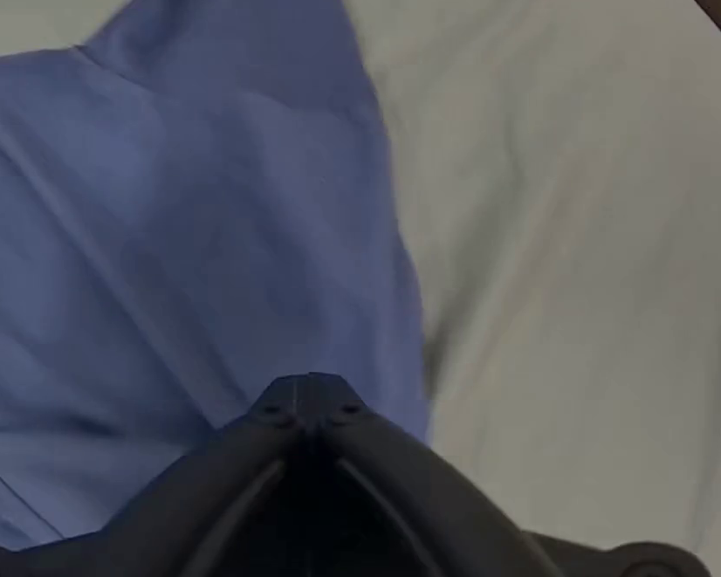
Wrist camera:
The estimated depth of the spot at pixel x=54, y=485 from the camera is 7.5 in.
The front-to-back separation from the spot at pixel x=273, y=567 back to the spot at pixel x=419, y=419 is 5.4 in.
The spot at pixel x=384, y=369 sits 8.8 in from the camera.
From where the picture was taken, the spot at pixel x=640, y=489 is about 8.3 in away.
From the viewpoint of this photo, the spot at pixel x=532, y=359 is 9.2 in away.
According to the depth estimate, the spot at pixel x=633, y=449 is 8.6 in from the camera.
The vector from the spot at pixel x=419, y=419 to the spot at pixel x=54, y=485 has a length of 6.6 in.
